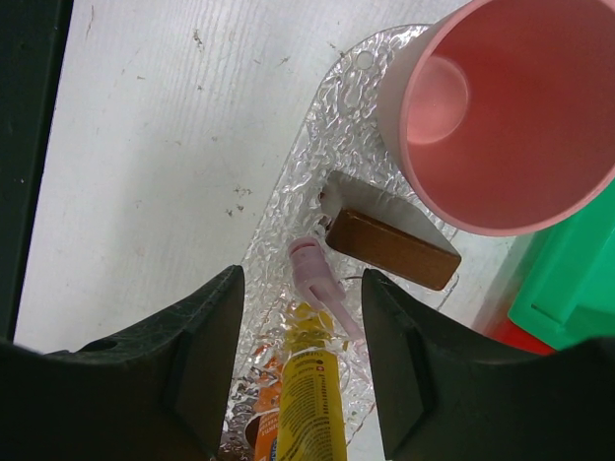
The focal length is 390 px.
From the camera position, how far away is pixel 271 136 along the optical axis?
0.752 ft

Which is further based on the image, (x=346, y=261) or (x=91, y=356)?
(x=346, y=261)

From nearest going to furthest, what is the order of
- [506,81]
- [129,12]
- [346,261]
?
[506,81], [129,12], [346,261]

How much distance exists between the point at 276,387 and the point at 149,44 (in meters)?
0.201

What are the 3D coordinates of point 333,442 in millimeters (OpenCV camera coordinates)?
(10, 84, 153)

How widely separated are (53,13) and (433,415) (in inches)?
10.11

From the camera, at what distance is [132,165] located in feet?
0.771

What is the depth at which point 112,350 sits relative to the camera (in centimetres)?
7.1

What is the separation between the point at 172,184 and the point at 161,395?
192 mm

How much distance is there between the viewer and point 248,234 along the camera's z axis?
0.825 ft

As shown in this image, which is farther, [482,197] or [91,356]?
[482,197]

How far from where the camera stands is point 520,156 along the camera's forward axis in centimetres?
16.7

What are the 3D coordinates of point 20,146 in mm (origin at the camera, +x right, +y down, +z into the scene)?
(-172, -51, 230)

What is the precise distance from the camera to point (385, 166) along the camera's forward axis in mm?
234

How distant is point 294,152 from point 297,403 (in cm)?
13.7

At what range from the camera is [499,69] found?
0.182 meters

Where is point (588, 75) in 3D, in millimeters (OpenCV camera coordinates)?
(98, -54, 133)

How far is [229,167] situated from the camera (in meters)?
0.236

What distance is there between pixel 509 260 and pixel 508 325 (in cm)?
4.3

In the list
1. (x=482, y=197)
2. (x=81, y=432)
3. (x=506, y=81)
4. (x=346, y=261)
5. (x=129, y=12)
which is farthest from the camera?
(x=346, y=261)

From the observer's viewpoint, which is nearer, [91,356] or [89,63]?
[91,356]

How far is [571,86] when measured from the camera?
14.2 centimetres

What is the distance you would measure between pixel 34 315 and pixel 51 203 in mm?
89
